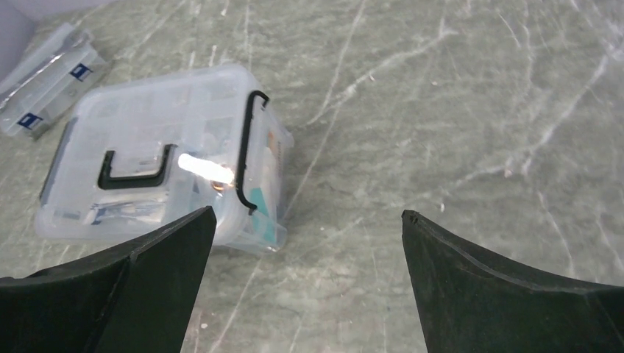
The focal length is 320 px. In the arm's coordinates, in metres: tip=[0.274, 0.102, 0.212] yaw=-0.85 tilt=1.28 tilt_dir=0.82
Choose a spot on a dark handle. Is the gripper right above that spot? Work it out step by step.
Dark handle: at (109, 183)
Spot straight below the gripper: (373, 266)
Offset right in the image ≈ -0.217 m
Offset up in the image ≈ 0.065 m
Image right, in the arm's axes = (cos(yaw), sin(yaw)) = (cos(-0.85), sin(-0.85)) = (0.660, -0.751)
Image up, in the arm's axes = (-sin(yaw), cos(yaw)) = (0.751, 0.660)
Move = offset right · image right + offset up · image up = -0.217 · (0.660, -0.751) + 0.065 · (0.751, 0.660) = (-0.094, 0.206) m
New position = tip + move = (0.274, 0.102) + (-0.094, 0.206) = (0.180, 0.308) m
Length of the move = √((-0.094)² + 0.206²) = 0.226 m
Lined up (within 0.02 m)? 0.226 ≥ 0.02, so no
